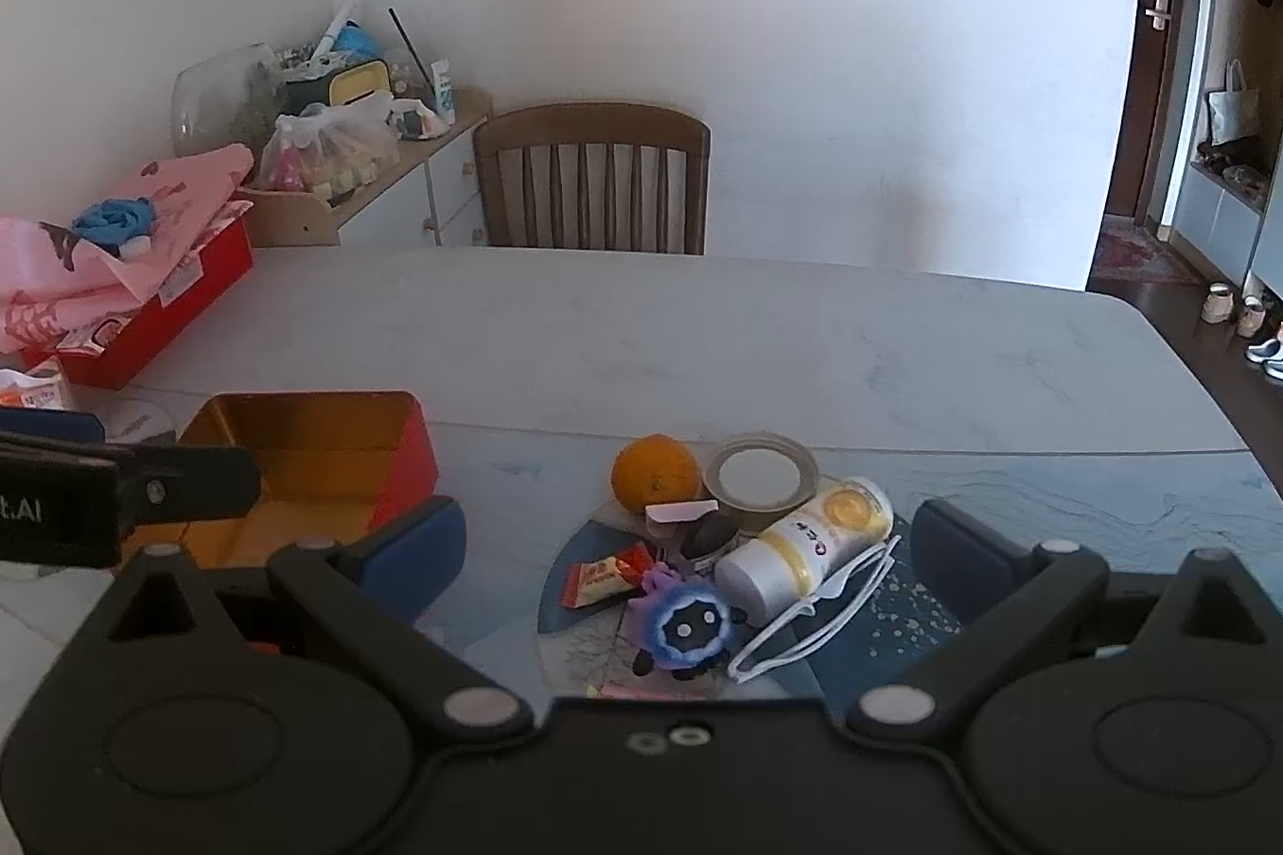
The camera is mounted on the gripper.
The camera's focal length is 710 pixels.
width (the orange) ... 5.3 centimetres.
